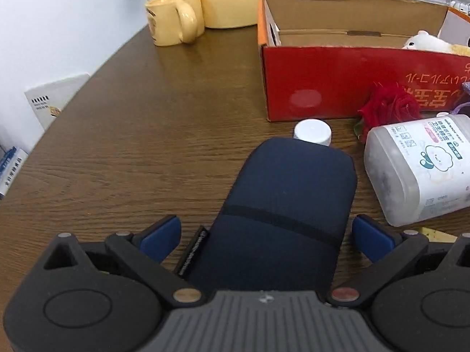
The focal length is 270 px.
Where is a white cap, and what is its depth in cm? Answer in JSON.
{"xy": [312, 132], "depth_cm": 20.5}
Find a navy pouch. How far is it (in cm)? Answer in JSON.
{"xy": [284, 205], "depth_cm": 13.5}
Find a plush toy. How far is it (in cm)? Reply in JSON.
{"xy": [428, 41], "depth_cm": 24.8}
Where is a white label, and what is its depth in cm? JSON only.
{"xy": [431, 173], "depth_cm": 12.7}
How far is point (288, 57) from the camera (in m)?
0.184
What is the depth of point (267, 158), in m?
0.165
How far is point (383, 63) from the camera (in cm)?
18.5
